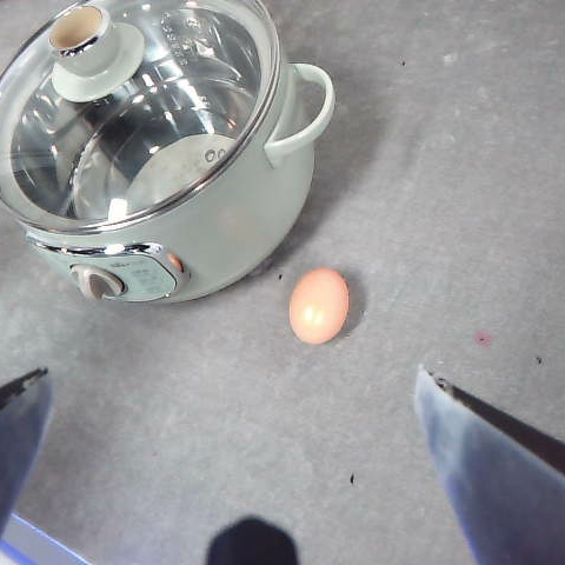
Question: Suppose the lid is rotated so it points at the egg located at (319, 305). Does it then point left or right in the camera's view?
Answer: right

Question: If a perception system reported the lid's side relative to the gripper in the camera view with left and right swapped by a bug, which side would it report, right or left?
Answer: right

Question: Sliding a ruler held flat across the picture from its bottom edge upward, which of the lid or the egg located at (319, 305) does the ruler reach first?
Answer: the egg

